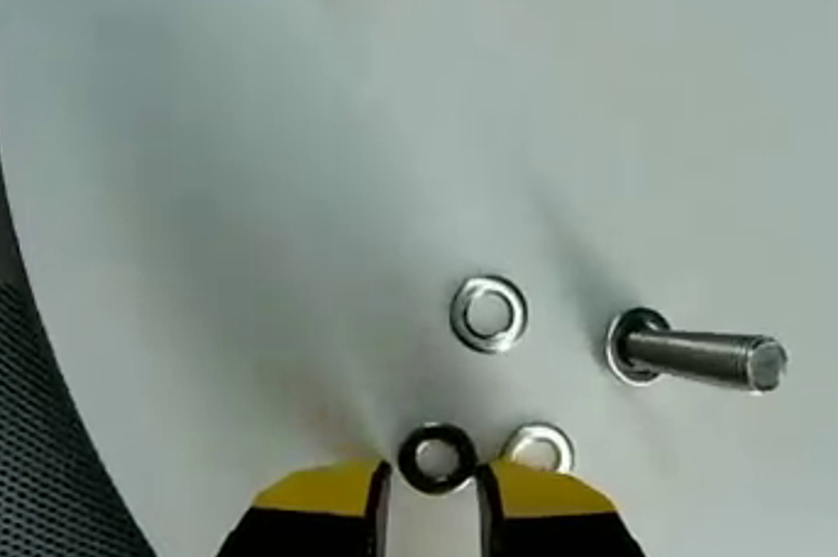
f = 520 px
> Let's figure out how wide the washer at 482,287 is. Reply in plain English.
The width across the washer at 482,287 works out to 1.9cm.
